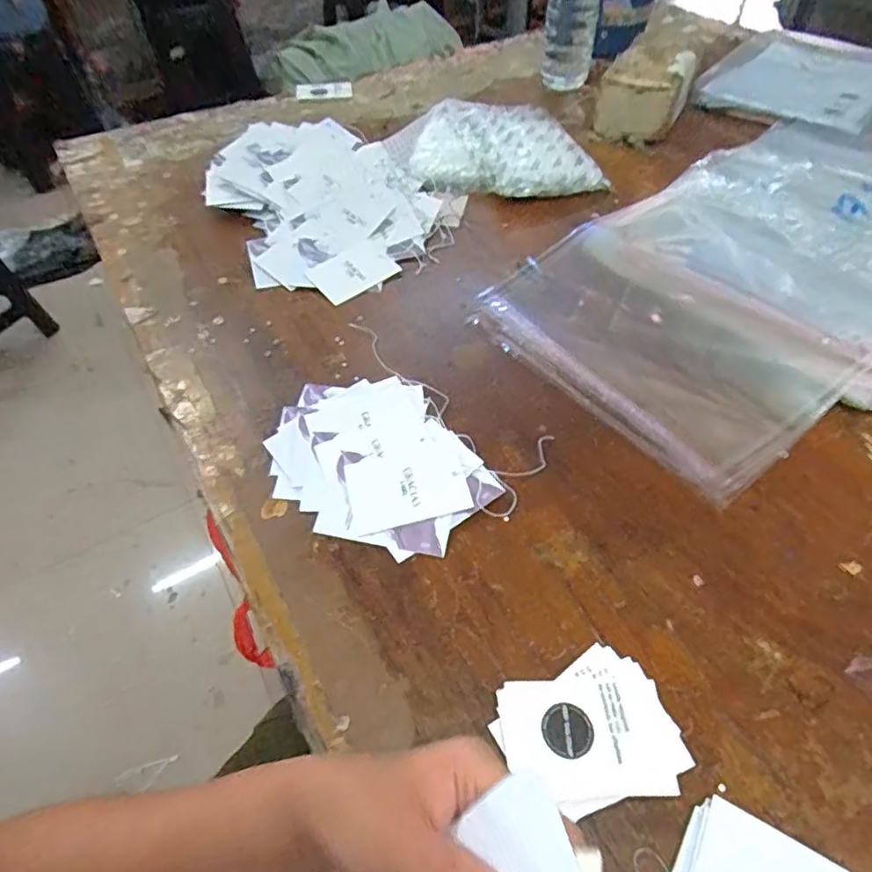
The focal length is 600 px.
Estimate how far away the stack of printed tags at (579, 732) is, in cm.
35.2
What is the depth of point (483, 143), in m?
0.78
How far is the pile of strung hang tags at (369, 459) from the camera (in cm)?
49.0
